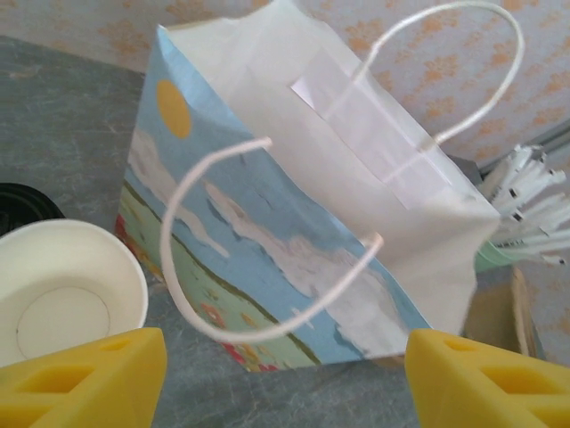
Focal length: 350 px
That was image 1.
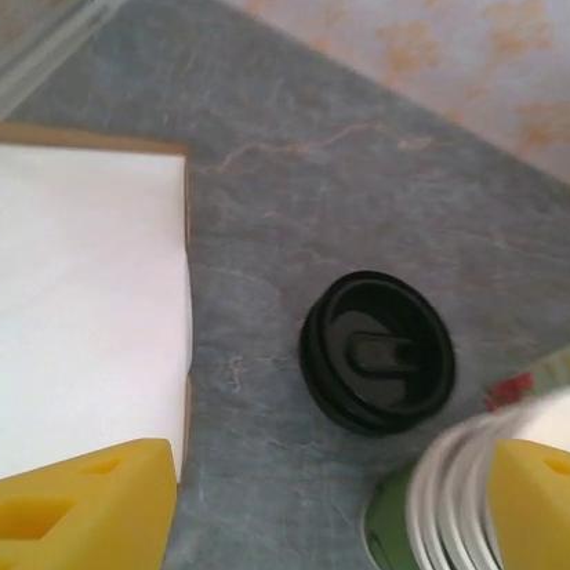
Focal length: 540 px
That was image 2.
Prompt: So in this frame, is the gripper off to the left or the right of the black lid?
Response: left

